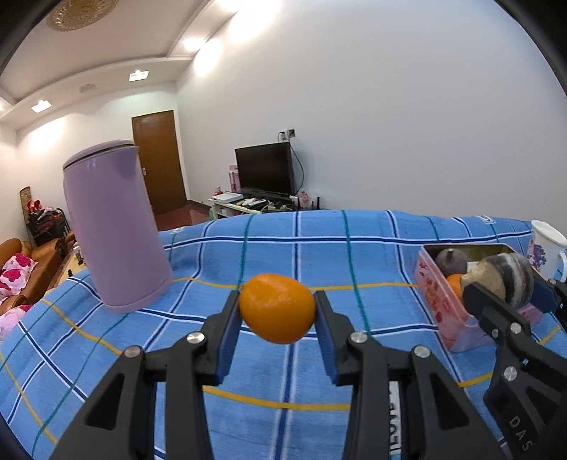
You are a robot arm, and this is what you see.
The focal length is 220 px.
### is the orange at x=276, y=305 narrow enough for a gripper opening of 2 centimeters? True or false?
False.

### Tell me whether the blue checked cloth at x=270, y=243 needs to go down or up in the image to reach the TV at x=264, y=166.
up

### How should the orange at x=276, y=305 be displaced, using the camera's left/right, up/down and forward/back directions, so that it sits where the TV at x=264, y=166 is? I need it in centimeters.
11.2 to the left / 70.7 up / 177.2 forward

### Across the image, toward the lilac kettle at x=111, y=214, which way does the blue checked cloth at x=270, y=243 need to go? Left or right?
left

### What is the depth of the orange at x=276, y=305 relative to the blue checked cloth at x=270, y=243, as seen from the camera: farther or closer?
closer

